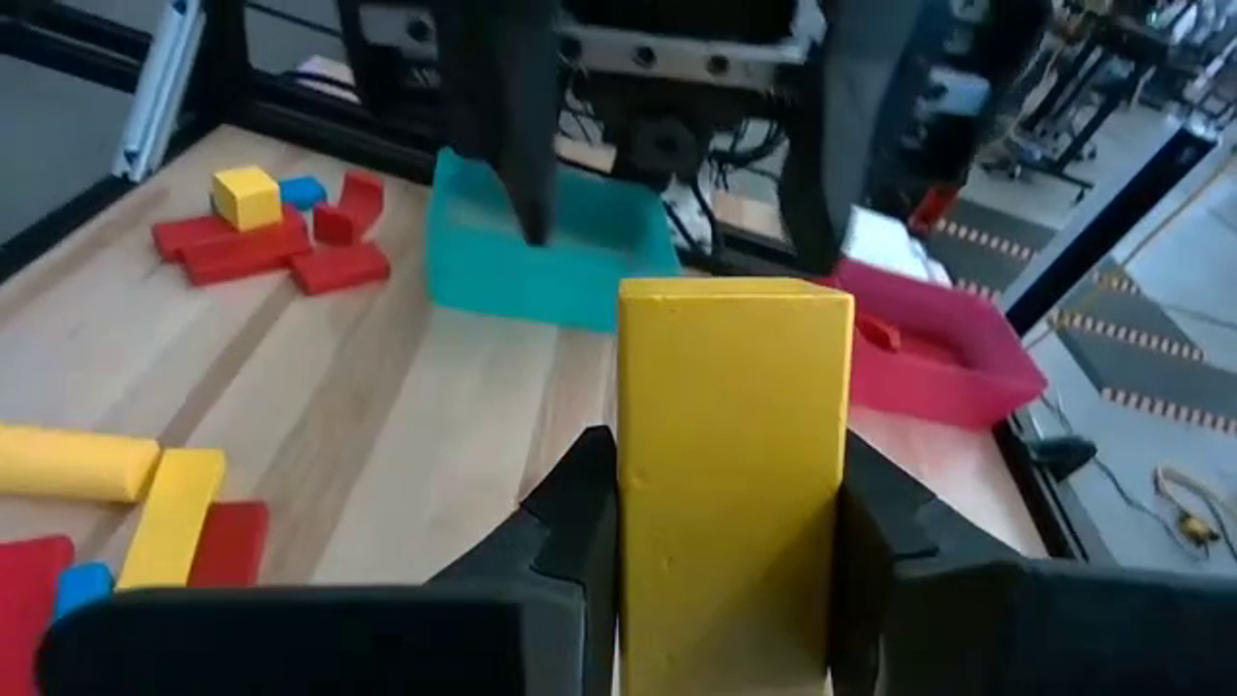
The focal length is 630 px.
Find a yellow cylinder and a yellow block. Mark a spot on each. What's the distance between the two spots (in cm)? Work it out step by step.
Yellow cylinder: at (58, 463), depth ≈ 27.5 cm
Yellow block: at (731, 341), depth ≈ 7.8 cm
Gap across the image ≈ 27.0 cm
Depth gap = 27.5 − 7.8 = 19.7 cm
Total distance = √(gap across the image² + depth gap²) = √(27.0² + 19.7²) = 33.4 cm
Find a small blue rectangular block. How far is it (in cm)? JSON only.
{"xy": [87, 580], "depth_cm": 25.1}
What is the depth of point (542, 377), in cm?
44.1
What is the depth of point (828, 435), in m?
0.080
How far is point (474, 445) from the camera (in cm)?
38.2
